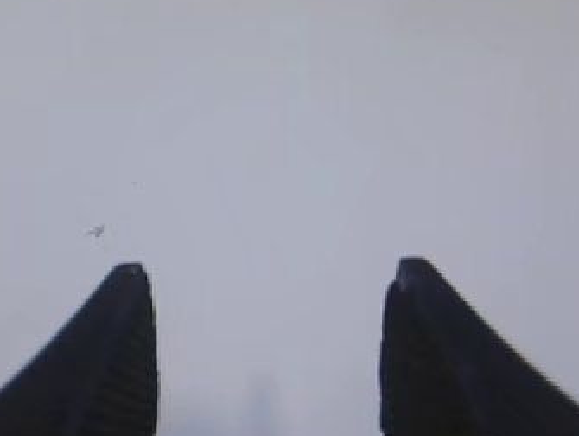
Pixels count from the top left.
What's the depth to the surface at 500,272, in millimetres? 367mm
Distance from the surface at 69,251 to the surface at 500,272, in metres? 0.183m
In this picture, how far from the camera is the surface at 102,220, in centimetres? 37.3cm
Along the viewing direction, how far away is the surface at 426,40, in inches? 17.0in
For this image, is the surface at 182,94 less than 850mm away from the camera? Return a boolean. True
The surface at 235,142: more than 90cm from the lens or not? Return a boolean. False
